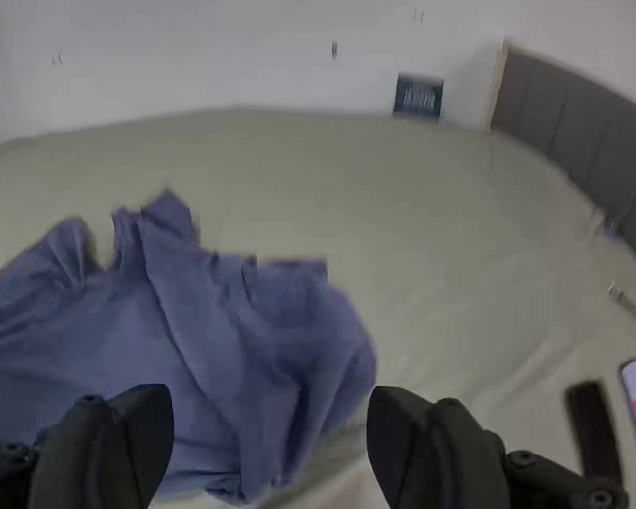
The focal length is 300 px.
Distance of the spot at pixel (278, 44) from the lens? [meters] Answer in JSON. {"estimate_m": 0.786}
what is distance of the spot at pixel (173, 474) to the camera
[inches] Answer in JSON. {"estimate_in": 6.5}
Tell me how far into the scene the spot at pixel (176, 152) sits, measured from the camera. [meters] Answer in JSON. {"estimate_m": 0.574}
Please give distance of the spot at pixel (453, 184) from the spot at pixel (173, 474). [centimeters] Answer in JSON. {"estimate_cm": 59.9}
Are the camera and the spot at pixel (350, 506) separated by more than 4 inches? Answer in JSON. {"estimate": true}
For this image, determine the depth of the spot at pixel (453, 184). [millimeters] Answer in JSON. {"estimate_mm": 539}
